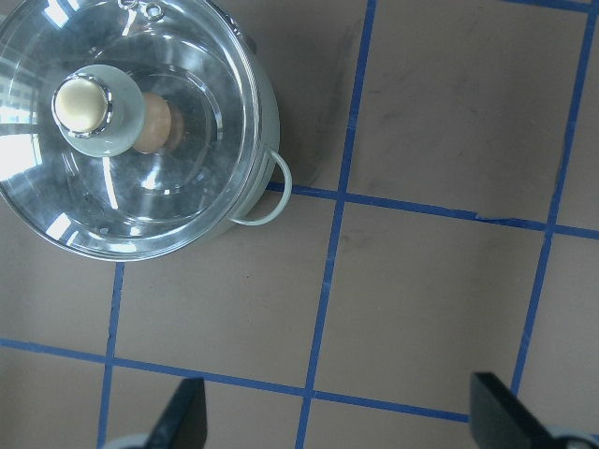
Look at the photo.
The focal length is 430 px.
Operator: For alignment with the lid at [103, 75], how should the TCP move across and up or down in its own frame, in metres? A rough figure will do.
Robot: 0.16 left; 0.15 up
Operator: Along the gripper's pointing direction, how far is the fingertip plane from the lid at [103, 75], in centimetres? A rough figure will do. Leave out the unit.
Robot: 17
